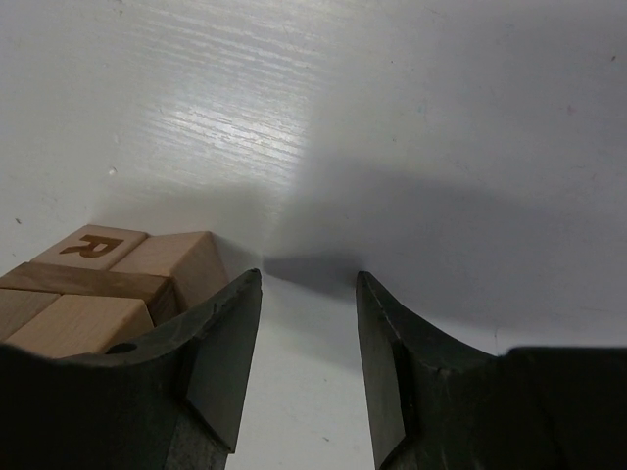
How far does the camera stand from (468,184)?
12.4cm

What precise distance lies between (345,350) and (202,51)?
0.13m

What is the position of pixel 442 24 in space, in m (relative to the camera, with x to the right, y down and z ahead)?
(0.033, -0.057, 0.104)

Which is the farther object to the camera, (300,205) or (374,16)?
(300,205)

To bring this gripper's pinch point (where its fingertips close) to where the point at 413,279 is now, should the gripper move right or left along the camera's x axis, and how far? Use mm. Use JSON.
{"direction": "right", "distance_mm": 40}

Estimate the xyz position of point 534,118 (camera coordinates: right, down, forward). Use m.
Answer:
(0.062, -0.033, 0.111)

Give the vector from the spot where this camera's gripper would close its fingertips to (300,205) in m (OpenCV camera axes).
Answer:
(-0.002, -0.029, -0.009)

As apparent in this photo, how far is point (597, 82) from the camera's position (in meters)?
0.10

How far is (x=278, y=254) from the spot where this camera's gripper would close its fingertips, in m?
0.02

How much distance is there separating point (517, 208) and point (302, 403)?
0.14m

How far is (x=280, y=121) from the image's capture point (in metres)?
0.13

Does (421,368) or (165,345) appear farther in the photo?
(165,345)

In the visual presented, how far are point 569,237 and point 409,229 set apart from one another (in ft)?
0.17

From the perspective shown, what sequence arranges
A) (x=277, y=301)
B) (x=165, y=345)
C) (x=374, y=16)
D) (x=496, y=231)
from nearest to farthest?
(x=165, y=345) → (x=374, y=16) → (x=496, y=231) → (x=277, y=301)

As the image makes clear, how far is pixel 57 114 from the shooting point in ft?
0.47

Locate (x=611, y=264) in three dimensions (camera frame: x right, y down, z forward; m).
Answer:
(0.097, 0.011, 0.127)

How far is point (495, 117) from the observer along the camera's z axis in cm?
11.3

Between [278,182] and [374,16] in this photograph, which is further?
[278,182]

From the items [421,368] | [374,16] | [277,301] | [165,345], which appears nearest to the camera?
[421,368]

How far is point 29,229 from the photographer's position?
17.3 centimetres

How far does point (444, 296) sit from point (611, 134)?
0.242ft

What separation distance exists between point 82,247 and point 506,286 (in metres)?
0.16

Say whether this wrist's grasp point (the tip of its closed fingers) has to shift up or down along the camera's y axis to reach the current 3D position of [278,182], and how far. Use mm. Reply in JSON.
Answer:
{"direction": "up", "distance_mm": 36}

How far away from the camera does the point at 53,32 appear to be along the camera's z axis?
127 millimetres

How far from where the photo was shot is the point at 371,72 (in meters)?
0.11

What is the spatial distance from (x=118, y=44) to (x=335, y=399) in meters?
0.17

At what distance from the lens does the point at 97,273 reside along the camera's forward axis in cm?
12.9
